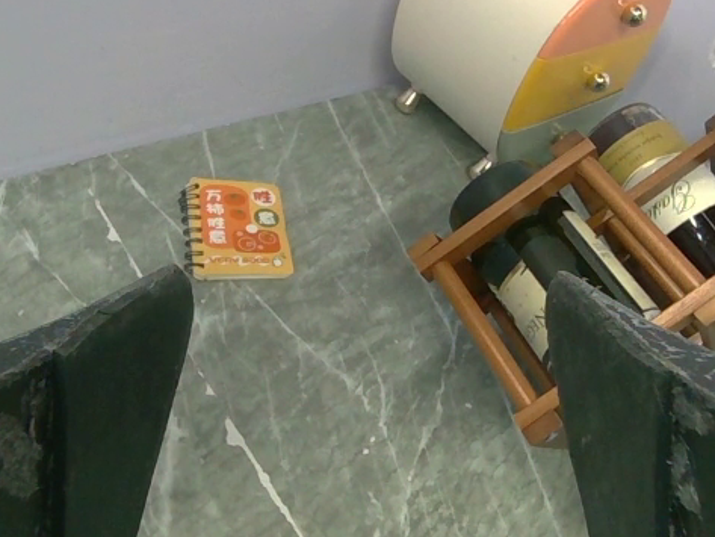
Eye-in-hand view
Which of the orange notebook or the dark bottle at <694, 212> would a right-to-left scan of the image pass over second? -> The orange notebook.
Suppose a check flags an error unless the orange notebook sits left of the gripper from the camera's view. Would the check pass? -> Yes.
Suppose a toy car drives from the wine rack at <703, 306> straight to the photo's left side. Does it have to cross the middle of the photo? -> Yes.
